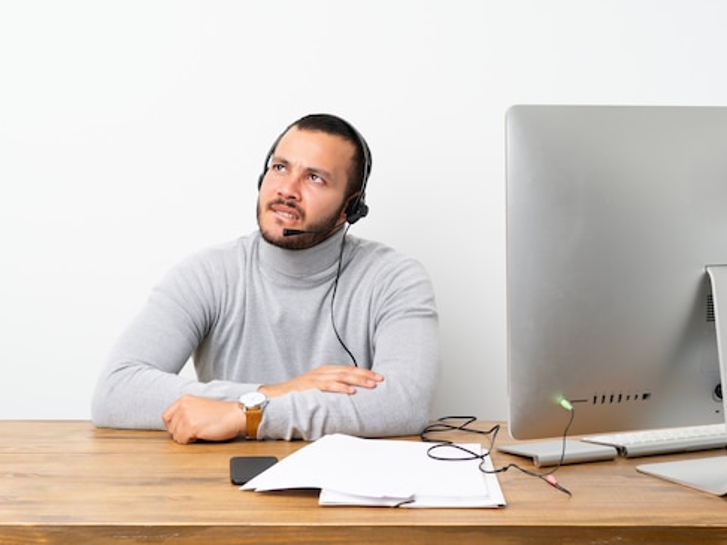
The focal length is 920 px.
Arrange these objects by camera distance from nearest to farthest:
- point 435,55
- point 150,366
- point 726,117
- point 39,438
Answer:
point 726,117
point 39,438
point 150,366
point 435,55

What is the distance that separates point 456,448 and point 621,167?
1.61 feet

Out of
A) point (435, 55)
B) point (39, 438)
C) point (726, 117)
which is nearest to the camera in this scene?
point (726, 117)

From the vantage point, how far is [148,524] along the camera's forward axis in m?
1.01

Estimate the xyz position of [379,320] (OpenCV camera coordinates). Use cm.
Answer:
(4, 11, 202)

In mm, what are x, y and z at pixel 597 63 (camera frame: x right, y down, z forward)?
(667, -595, 2626)

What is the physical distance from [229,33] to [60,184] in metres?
0.65

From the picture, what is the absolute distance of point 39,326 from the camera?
2.67 m

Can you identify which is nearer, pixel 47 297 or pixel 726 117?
pixel 726 117

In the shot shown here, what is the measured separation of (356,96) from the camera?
260 centimetres

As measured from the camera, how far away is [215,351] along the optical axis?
2120 millimetres

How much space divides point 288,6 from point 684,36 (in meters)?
1.13

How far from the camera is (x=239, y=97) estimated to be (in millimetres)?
2608

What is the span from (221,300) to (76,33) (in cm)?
104

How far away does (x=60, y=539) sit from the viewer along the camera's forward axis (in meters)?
1.02

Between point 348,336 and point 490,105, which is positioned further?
point 490,105

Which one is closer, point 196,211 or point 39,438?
point 39,438

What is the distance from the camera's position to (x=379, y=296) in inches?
80.7

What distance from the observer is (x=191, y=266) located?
2067 millimetres

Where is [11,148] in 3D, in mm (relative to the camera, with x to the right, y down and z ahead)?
(-1015, -357, 2631)

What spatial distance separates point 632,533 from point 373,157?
1706 mm

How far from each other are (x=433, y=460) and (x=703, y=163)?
54cm

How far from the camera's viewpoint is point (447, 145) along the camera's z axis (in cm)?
261
